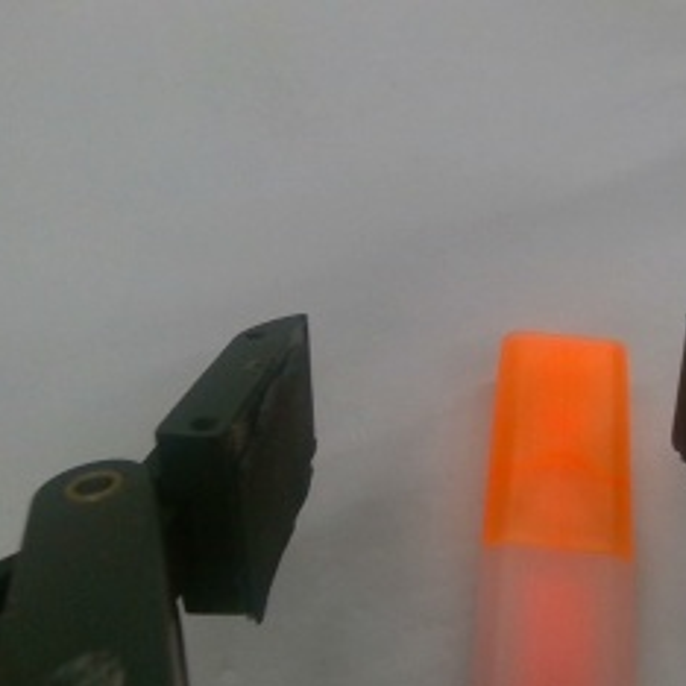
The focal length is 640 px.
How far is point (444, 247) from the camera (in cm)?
15.2
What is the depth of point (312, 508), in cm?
12.1
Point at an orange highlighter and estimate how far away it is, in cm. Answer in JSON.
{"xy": [552, 637], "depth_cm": 9.5}
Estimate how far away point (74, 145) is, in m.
0.172
